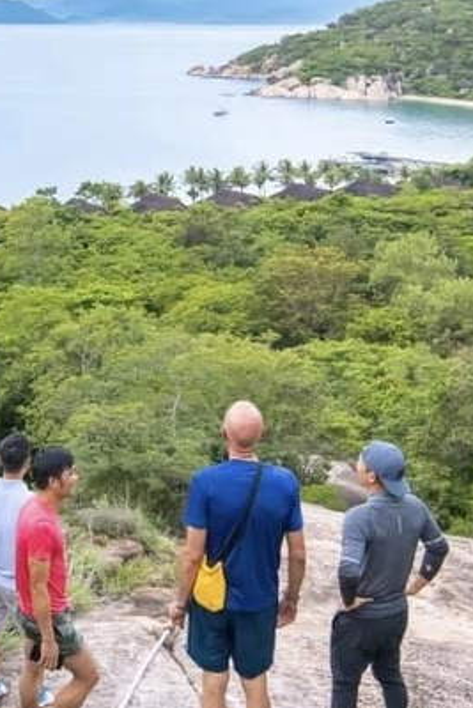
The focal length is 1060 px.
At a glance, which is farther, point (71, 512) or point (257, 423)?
point (71, 512)

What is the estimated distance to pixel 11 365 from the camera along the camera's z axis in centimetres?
2730

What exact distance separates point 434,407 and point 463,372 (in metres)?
1.01

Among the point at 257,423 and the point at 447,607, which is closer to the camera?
the point at 257,423

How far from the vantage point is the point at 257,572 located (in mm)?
4686

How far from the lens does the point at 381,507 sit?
497 centimetres

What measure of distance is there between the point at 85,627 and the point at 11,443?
2.61 m

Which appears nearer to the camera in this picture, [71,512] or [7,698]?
[7,698]

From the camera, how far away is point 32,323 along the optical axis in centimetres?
3139

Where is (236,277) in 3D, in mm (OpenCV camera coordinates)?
(-2, -3488, 47759)

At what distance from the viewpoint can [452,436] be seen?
64.5 feet

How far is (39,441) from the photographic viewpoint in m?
22.3

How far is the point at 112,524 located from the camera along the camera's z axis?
10.4 m

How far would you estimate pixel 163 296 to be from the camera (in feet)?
139

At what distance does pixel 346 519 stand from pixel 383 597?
417 millimetres

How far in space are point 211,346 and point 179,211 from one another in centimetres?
4543

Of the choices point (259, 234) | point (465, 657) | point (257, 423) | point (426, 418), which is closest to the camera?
point (257, 423)

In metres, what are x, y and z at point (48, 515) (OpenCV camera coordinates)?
(-0.86, 0.74, 4.90)

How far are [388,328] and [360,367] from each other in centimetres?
782

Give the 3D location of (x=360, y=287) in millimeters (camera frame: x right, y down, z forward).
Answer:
(5058, -2724, 43300)

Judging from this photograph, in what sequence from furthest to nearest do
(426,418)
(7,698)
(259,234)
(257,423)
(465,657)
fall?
(259,234)
(426,418)
(465,657)
(7,698)
(257,423)

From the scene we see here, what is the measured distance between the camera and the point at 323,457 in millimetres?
21485

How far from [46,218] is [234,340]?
34.9 m
